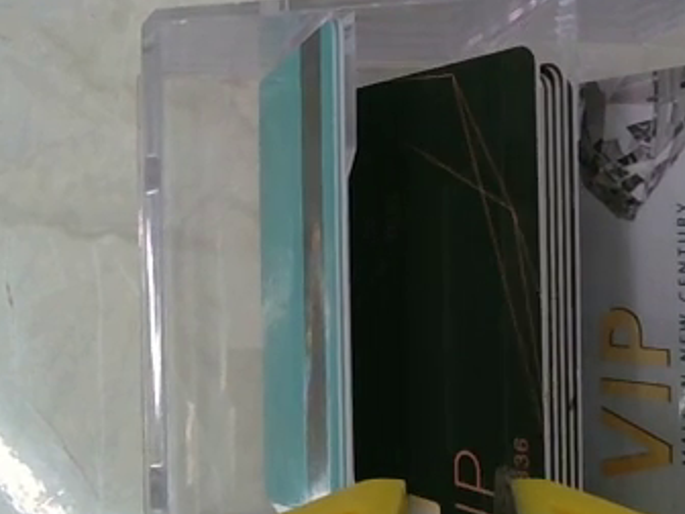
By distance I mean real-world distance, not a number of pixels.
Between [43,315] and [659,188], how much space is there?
13.3cm

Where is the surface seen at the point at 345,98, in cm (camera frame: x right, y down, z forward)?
(0.1, -2.3, 11.8)

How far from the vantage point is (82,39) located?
17.9 centimetres

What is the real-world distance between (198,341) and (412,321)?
0.070m

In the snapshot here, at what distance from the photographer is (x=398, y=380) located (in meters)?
0.123

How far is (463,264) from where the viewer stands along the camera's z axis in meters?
0.114

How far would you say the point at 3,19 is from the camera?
0.182 meters

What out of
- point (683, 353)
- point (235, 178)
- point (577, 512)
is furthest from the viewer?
point (235, 178)

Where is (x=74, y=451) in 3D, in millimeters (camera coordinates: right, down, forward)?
(-57, 42, 182)

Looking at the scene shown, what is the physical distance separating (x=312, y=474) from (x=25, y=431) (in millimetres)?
88

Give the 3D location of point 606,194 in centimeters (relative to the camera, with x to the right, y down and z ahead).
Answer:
(3.8, -0.9, 11.0)

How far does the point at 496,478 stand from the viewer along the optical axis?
0.362 ft

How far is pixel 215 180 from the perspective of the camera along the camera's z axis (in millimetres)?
174

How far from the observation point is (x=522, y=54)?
10.6 centimetres

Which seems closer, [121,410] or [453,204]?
[453,204]

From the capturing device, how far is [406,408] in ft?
0.400

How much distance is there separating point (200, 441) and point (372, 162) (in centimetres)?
8.2

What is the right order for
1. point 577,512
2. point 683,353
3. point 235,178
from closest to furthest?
point 577,512
point 683,353
point 235,178

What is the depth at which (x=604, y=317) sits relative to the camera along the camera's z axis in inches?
4.32

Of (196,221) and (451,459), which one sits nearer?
(451,459)

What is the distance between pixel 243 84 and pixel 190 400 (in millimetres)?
68

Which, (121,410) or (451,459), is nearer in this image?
(451,459)
